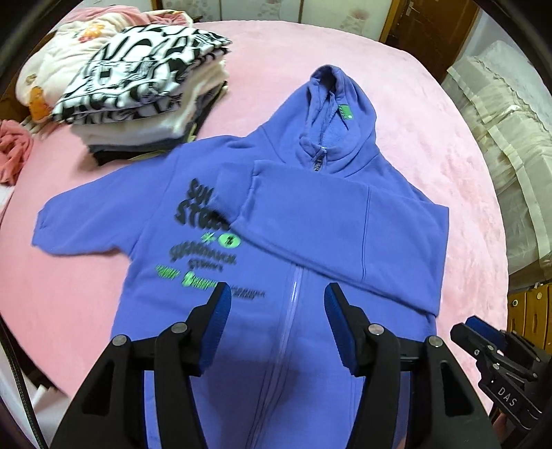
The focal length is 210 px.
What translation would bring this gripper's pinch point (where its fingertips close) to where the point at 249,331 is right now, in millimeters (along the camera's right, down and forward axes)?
(-31, 82, 108)

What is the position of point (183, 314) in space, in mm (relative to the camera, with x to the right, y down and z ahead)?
(-114, 101, 237)

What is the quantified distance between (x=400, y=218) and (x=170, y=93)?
0.40 m

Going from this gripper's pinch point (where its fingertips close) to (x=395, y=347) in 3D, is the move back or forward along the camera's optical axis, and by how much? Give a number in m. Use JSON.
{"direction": "back", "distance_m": 0.070}

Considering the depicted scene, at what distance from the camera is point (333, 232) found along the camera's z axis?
289mm

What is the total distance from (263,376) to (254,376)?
11 millimetres

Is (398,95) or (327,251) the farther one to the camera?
(398,95)

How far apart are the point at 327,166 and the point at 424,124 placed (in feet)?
1.29

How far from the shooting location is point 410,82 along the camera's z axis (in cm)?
52.4

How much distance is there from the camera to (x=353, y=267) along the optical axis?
27.2 cm

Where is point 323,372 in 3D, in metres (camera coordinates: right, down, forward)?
(0.061, 0.173, 0.221)

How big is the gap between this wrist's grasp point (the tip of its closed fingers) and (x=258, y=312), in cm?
13.3

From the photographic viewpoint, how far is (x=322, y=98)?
1.202 ft

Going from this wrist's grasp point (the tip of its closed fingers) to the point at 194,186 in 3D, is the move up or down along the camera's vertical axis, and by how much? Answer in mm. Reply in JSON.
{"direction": "up", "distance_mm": 105}

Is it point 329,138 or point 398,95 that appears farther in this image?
point 398,95

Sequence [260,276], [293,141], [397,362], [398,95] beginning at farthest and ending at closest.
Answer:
[398,95] → [293,141] → [260,276] → [397,362]

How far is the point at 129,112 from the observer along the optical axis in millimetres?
236

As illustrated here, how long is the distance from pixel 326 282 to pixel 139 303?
0.26 m

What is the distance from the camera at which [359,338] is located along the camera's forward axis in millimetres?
71

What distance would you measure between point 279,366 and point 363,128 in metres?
0.41

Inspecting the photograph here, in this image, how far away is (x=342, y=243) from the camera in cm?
28.4

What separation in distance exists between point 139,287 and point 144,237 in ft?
0.23

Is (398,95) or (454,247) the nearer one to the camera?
(454,247)

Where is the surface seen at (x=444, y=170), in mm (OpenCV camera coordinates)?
(395, -149, 361)

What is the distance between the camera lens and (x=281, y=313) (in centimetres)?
24.9

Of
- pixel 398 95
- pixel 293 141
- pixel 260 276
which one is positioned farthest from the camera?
pixel 398 95

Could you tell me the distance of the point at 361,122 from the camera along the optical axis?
0.35 metres
